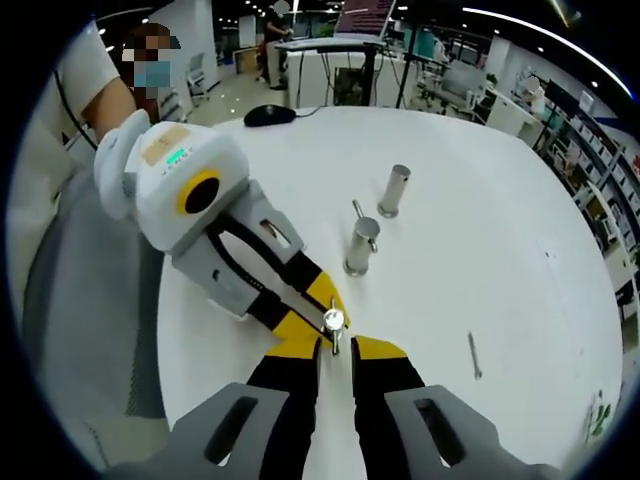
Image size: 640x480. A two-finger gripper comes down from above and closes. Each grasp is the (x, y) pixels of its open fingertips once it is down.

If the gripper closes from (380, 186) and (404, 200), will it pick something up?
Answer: Yes

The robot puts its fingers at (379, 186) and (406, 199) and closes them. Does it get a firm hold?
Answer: Yes

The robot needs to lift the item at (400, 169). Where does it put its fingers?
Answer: [[377, 193], [412, 192]]

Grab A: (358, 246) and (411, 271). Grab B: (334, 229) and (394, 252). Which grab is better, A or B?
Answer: B

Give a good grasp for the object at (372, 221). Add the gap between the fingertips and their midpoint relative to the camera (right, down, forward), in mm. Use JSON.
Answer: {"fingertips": [[334, 237], [389, 258]], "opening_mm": 52, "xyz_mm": [28, 3, 182]}

